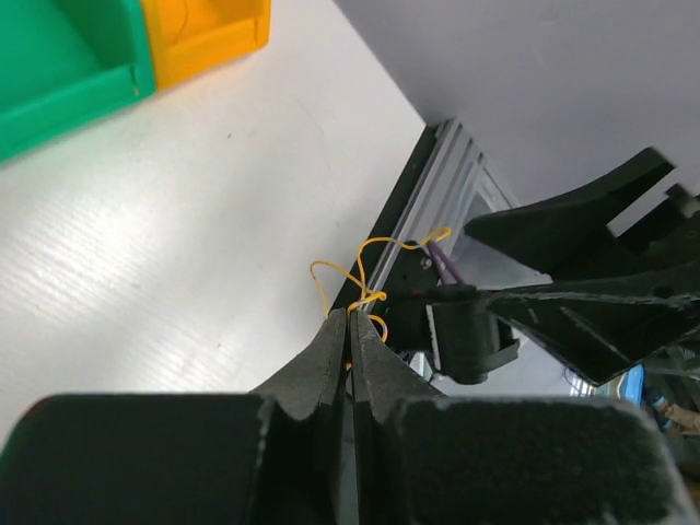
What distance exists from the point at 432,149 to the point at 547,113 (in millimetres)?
152

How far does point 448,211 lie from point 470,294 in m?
0.224

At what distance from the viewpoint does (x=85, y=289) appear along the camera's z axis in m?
0.305

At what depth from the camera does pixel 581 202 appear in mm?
267

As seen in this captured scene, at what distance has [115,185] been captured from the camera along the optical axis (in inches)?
12.70

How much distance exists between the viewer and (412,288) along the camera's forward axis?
52.5 cm

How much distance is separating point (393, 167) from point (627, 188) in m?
0.299

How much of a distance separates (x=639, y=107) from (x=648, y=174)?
1.016 ft

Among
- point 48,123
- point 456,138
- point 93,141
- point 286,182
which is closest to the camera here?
point 48,123

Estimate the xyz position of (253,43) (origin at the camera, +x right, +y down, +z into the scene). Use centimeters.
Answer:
(-8.7, -19.8, 37.3)

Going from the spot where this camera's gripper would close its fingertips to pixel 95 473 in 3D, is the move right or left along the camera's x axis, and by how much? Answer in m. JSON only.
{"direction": "left", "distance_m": 0.016}

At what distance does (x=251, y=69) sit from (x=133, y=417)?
0.431 metres

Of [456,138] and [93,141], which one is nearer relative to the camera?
[93,141]

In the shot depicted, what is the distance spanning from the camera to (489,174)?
0.659m

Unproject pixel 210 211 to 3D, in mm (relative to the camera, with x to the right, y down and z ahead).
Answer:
(-123, -50, 371)

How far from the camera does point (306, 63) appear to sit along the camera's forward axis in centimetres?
44.9

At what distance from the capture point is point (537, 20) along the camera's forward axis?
46.2 centimetres

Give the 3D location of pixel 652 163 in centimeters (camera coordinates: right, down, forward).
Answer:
(18.2, -6.4, 25.8)

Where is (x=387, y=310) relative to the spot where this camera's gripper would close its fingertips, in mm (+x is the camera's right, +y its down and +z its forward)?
(40, 27, 321)

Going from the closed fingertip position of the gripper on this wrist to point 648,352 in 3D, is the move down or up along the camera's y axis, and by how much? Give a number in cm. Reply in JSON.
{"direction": "down", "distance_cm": 2.6}

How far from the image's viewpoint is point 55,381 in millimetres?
290

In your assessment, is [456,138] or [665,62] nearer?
[665,62]

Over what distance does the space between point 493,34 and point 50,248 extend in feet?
1.624

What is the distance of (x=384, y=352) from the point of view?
0.101m

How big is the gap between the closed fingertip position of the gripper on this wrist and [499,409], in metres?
0.118

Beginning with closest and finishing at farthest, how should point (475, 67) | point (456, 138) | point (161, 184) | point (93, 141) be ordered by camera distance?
point (93, 141), point (161, 184), point (475, 67), point (456, 138)

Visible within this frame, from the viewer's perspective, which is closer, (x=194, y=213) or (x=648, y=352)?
(x=648, y=352)
